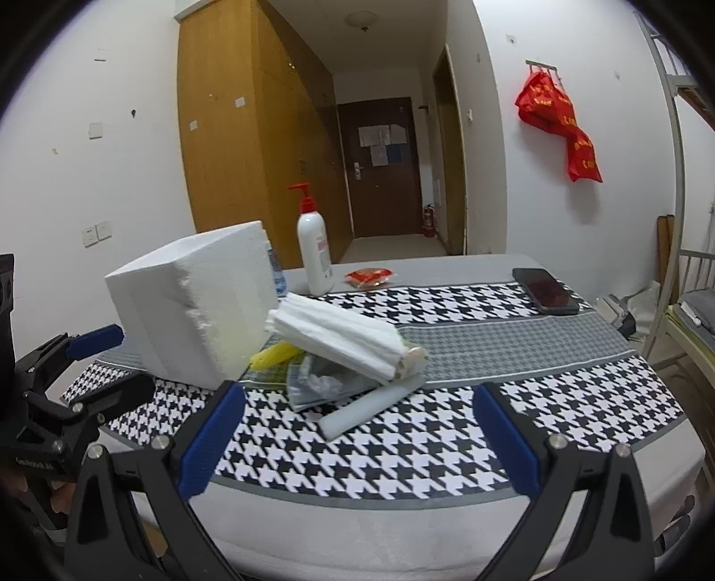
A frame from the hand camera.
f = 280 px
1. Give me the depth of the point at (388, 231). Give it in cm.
The point at (388, 231) sits about 392 cm away.
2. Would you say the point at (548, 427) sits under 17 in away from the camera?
yep
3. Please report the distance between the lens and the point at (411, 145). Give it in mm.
Looks like 3301 mm.
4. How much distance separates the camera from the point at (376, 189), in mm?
The point at (376, 189) sits about 3662 mm away.
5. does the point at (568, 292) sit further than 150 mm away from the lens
yep
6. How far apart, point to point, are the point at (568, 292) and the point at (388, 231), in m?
Just about 3.70 m.
